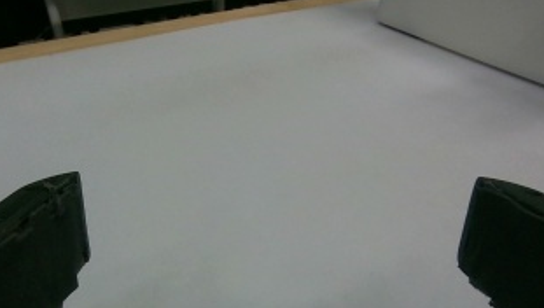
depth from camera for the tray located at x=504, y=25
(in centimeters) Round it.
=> 39 centimeters
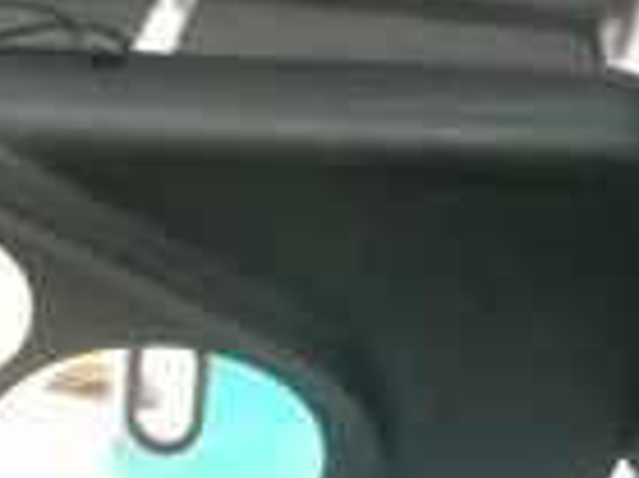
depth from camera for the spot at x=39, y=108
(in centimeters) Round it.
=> 7 centimeters
